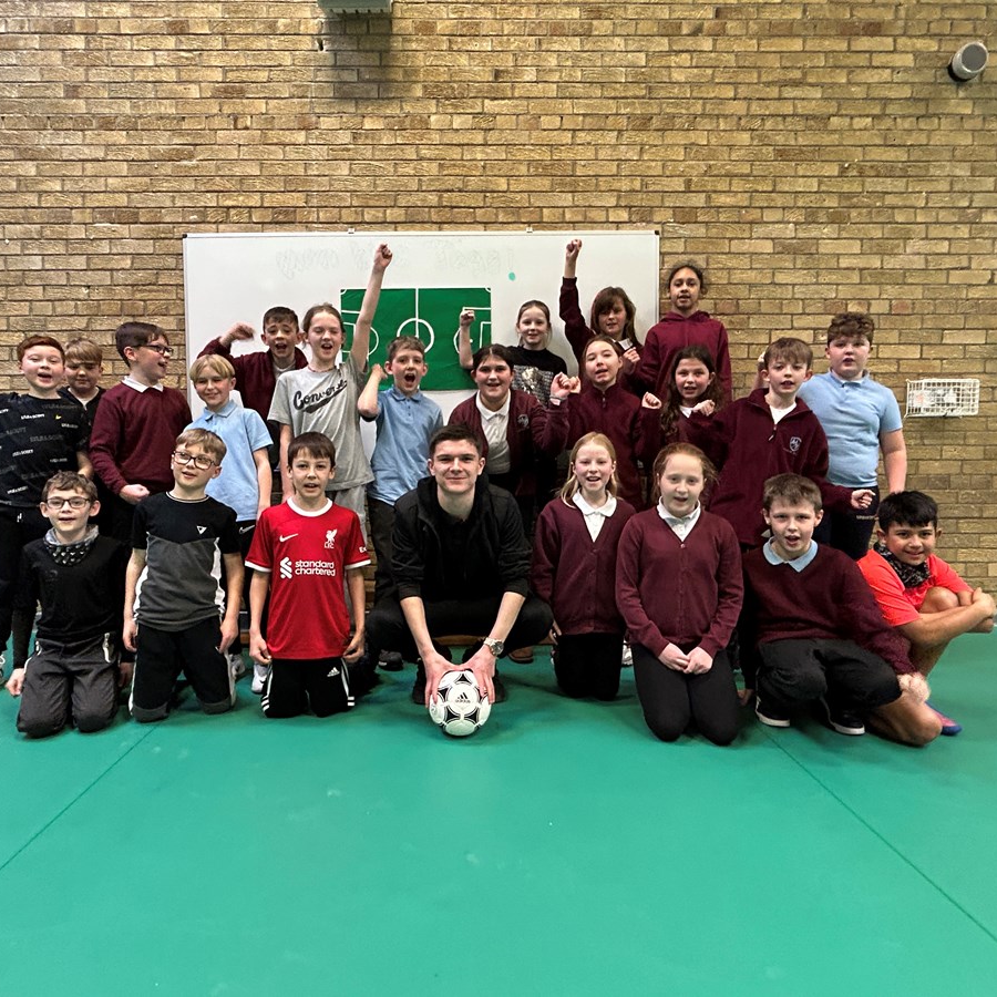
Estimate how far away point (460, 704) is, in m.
2.994
